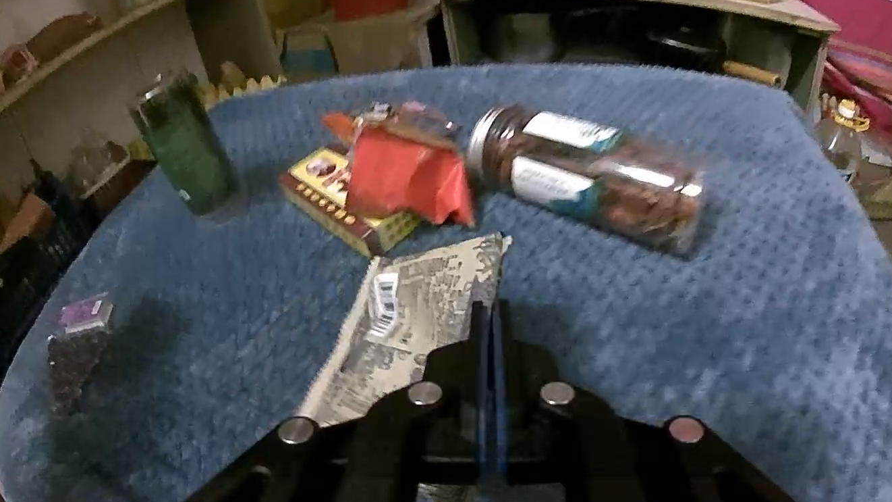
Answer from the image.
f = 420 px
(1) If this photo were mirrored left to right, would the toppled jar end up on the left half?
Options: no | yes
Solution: yes
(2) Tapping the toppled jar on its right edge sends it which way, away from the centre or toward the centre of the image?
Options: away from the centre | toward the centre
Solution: toward the centre
